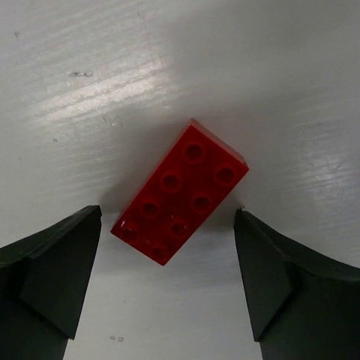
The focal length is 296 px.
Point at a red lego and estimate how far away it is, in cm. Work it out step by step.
Location: (181, 191)
Endpoints: (140, 251), (222, 142)
Size in the image = sqrt((222 - 140)^2 + (251 - 142)^2) = 136 px
Real size: about 6.4 cm
Depth = focal length * real size / size in the image = 296 * 6.4 / 136 = 13.9 cm
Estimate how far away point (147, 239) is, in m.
0.138
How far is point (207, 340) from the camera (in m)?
0.185
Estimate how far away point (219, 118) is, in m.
0.136
